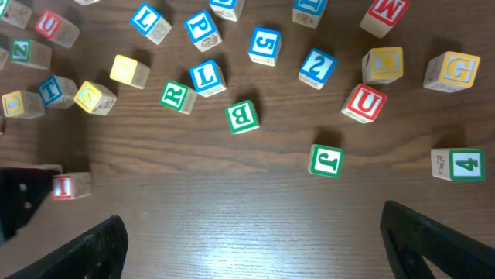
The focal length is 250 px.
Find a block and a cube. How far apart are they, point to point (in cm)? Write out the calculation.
Block: pixel (366, 100), depth ≈ 25.4 cm
Cube: pixel (320, 63), depth ≈ 26.2 cm
Difference in the image plane ≈ 6.0 cm
Depth difference = 26.2 - 25.4 = 0.8 cm
Straight-line distance = √(difference in the image plane² + depth difference²) = √(6.0² + 0.8²) = 6.1 cm
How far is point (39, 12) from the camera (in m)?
0.354
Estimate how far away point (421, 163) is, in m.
0.273
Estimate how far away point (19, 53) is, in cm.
32.1
